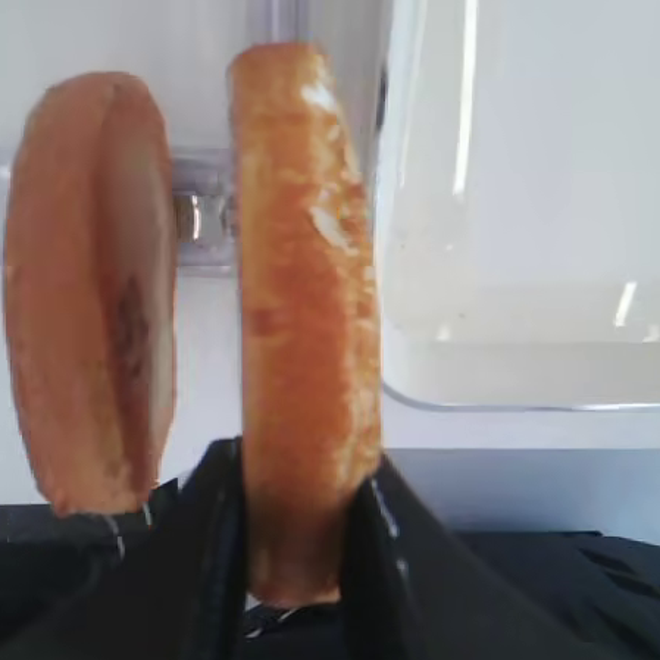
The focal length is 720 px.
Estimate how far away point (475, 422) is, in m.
0.254
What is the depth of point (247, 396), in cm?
9.1
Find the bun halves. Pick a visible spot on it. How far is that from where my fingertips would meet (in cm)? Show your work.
Where the fingertips would meet: at (297, 470), depth ≈ 12.1 cm
Bun halves: at (302, 313), depth ≈ 8.7 cm
Forward = object depth - fingertip depth = 8.7 - 12.1 = -3.4 cm
Right of the fingertips ≈ 0.0 cm
Down from the fingertips ≈ -2.7 cm
Total distance = √(forward² + right² + down²) = √((-3.4)² + 0.0² + (-2.7)²) = 4.3 cm
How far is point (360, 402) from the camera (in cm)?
8.8
